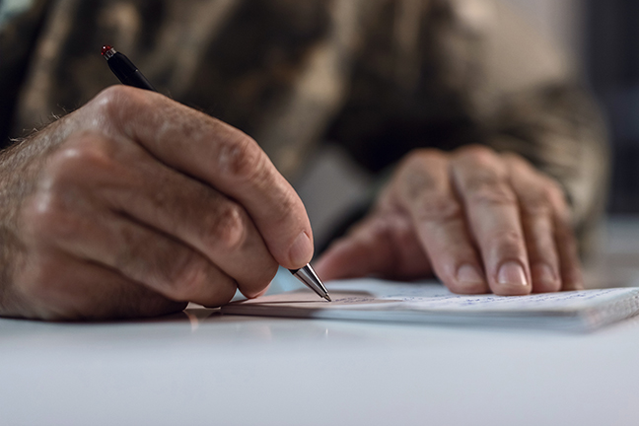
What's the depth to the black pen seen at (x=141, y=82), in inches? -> 13.4
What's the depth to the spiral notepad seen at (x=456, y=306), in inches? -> 11.9
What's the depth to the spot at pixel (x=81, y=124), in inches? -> 12.2
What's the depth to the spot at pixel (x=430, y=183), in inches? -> 18.4
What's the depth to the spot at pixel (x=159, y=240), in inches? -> 11.9
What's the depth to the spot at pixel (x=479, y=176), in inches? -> 17.8
